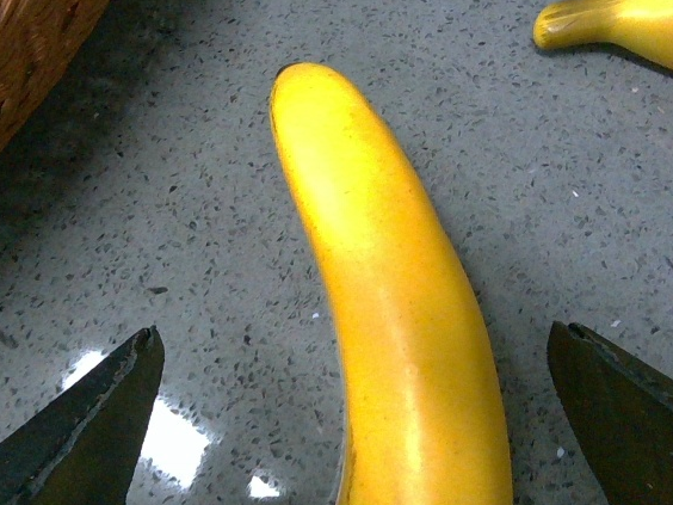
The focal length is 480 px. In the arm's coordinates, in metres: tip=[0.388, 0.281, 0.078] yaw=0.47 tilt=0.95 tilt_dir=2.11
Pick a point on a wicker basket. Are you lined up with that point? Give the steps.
Wicker basket: at (2, 32)
Spot straight below the gripper: (340, 354)
Offset right in the picture ≈ -0.092 m
Offset up in the picture ≈ 0.083 m
Picture right, in the arm's axes = (cos(yaw), sin(yaw)) = (cos(0.47), sin(0.47)) = (0.892, 0.453)
Picture up, in the arm's axes = (-sin(yaw), cos(yaw)) = (-0.453, 0.892)
Move = offset right × picture right + offset up × picture up = -0.092 × (0.892, 0.453) + 0.083 × (-0.453, 0.892) = (-0.120, 0.032) m
New position = tip + move = (0.388, 0.281) + (-0.120, 0.032) = (0.268, 0.313) m
Length of the move = √((-0.120)² + 0.032²) = 0.124 m
Lined up (within 0.02 m)? 0.124 ≥ 0.02, so no
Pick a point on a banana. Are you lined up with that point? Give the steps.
Banana: at (426, 432)
Spot straight below the gripper: (340, 354)
Offset right in the picture ≈ 0.019 m
Offset up in the picture ≈ -0.018 m
Picture right, in the arm's axes = (cos(yaw), sin(yaw)) = (cos(0.47), sin(0.47)) = (0.892, 0.453)
Picture up, in the arm's axes = (-sin(yaw), cos(yaw)) = (-0.453, 0.892)
Move = offset right × picture right + offset up × picture up = 0.019 × (0.892, 0.453) + (-0.018) × (-0.453, 0.892) = (0.025, -0.007) m
New position = tip + move = (0.388, 0.281) + (0.025, -0.007) = (0.413, 0.274) m
Length of the move = √(0.025² + (-0.007)²) = 0.026 m
Lined up (within 0.02 m)? 0.026 ≥ 0.02, so no
